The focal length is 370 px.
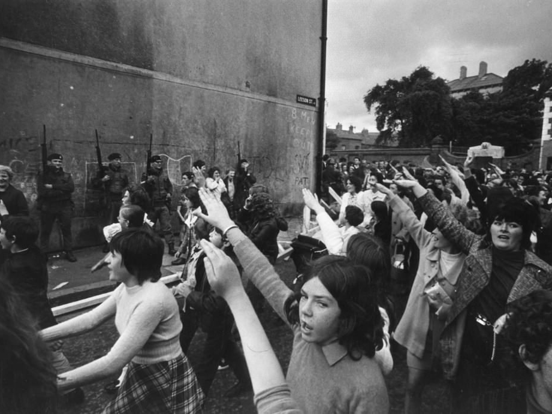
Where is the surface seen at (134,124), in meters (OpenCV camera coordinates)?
(-3.20, -1.87, 8.38)

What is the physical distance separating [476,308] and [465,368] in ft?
1.31

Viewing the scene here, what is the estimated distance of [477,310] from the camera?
2.19 m

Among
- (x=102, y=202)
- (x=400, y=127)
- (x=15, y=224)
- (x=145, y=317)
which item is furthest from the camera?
(x=400, y=127)

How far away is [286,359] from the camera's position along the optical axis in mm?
3788

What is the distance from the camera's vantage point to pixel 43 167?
22.9 ft

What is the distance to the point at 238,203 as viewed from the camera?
9.80 meters

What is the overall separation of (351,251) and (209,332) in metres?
1.46

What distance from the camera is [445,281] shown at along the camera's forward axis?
2568 mm

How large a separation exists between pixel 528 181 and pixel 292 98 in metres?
7.66

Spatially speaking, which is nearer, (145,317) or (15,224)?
(145,317)

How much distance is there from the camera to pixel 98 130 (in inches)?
306

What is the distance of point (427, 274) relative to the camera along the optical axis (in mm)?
2679

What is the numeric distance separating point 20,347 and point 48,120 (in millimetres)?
7292

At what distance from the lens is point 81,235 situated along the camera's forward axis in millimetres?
7801

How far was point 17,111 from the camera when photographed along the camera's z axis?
21.9ft

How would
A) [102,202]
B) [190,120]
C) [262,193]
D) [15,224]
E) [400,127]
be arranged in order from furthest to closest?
1. [400,127]
2. [190,120]
3. [102,202]
4. [262,193]
5. [15,224]

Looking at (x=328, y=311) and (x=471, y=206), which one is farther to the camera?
(x=471, y=206)

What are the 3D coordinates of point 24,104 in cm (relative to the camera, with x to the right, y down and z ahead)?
(-455, -186, 676)

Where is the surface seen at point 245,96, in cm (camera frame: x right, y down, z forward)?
(-93, -337, 1117)

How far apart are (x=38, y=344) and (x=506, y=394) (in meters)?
1.89

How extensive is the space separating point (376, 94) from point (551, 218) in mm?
32763

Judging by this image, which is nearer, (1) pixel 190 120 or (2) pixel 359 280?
(2) pixel 359 280
